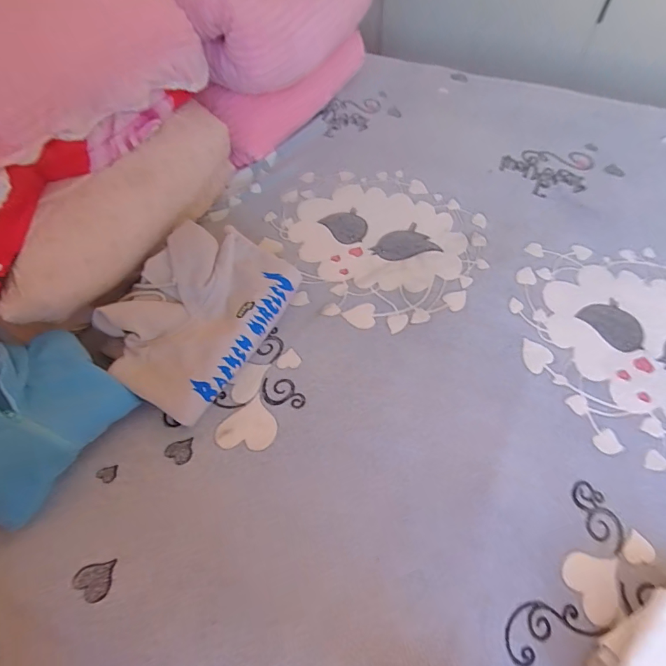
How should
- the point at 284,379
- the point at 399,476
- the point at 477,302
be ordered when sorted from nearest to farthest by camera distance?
1. the point at 399,476
2. the point at 284,379
3. the point at 477,302

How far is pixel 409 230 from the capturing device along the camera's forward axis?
0.927 m

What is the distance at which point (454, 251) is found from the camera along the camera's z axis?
881mm

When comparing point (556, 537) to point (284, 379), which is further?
point (284, 379)

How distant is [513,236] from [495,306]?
0.213 m

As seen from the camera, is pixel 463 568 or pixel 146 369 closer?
pixel 463 568

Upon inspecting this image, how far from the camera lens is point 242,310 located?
738 mm

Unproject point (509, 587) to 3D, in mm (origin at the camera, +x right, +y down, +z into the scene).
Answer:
(238, 343, 539)

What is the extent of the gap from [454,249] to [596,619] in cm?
67.1

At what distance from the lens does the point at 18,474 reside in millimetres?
574

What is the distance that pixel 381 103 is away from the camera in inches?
47.65

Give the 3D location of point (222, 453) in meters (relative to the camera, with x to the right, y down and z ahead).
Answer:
(-0.182, 0.198, 0.660)

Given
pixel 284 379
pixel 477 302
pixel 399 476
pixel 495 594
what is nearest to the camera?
pixel 495 594

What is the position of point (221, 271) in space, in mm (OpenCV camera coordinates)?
(-210, -116, 757)

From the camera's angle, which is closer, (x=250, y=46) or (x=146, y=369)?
(x=146, y=369)

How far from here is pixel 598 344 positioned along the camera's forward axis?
0.743m

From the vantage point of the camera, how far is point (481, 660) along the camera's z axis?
0.494m

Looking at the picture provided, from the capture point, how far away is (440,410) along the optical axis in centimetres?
67.9

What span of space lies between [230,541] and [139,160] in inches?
27.61

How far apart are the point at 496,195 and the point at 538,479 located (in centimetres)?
67.5

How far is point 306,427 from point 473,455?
0.275 m

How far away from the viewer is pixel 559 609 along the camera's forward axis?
1.736 ft

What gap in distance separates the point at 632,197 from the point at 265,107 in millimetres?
925
